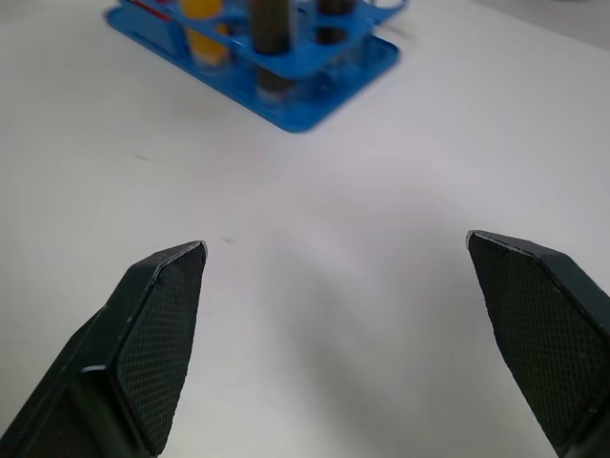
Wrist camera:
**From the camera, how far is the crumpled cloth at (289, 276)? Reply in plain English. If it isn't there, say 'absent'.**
absent

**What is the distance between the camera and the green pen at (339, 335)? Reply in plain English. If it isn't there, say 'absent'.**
absent

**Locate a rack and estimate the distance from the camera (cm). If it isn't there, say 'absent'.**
(277, 57), 22.7 cm

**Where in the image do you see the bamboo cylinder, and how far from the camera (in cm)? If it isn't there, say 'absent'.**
absent

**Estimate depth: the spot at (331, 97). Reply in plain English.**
About 26.6 cm.

